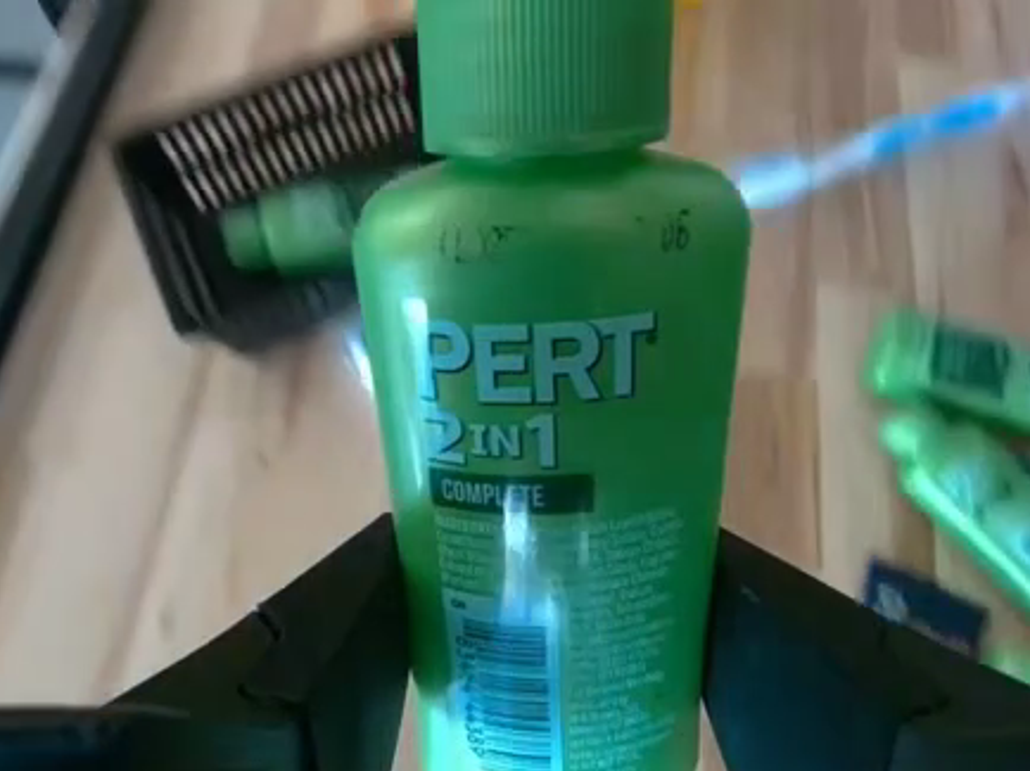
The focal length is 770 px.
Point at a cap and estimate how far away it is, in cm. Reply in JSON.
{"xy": [547, 69], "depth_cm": 6.9}
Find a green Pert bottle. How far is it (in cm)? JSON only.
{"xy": [551, 252], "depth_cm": 6.8}
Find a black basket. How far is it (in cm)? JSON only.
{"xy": [323, 122], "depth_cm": 36.5}
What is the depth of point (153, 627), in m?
0.303
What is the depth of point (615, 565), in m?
0.081
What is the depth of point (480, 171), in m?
0.073
